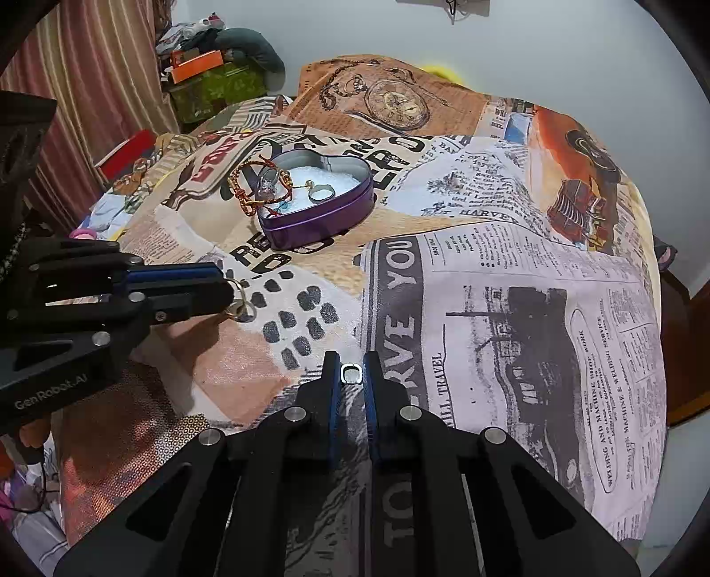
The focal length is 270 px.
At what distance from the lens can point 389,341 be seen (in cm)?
12.8

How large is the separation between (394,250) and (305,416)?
107mm

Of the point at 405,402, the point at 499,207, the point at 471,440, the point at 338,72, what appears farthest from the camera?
the point at 338,72

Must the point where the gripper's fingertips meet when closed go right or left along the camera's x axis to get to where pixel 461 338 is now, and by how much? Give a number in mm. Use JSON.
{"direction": "right", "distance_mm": 57}

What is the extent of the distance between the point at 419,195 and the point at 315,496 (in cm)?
22.9

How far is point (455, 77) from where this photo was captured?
0.881 m

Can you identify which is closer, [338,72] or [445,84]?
[338,72]

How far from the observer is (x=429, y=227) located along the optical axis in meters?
0.185

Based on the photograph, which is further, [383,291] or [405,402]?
[383,291]

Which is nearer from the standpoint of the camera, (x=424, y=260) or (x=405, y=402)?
(x=405, y=402)

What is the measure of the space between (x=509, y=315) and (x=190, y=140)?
1.024 metres

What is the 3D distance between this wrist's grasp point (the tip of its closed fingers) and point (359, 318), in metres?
0.026

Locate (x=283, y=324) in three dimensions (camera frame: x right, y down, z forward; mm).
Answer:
(-30, 15, 131)

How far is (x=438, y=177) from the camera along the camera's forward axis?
0.789 ft

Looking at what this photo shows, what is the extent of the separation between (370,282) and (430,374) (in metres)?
0.055

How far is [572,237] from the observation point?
0.647 feet

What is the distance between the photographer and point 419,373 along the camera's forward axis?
11.7cm

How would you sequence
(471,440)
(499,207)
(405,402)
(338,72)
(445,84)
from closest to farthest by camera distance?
(471,440) → (405,402) → (499,207) → (338,72) → (445,84)

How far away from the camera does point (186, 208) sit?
237 millimetres

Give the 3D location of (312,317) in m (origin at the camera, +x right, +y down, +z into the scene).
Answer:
(-0.016, 0.011, 0.132)

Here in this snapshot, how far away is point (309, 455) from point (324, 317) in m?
0.074

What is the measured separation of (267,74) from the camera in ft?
4.075

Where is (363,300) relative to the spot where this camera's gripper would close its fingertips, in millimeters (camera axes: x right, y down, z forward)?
(7, -33, 6)

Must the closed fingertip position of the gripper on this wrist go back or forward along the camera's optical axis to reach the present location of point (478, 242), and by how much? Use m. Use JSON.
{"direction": "forward", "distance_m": 0.026}

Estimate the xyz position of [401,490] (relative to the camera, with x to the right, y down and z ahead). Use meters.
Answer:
(0.021, 0.075, 0.083)

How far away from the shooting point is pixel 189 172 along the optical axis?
28.3 centimetres

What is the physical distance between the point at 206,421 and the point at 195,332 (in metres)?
0.048
